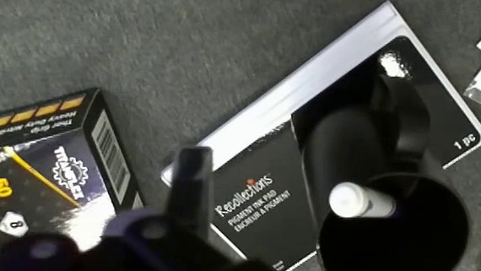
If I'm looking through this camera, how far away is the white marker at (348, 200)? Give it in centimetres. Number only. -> 29.0
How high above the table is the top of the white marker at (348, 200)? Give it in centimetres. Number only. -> 15.8
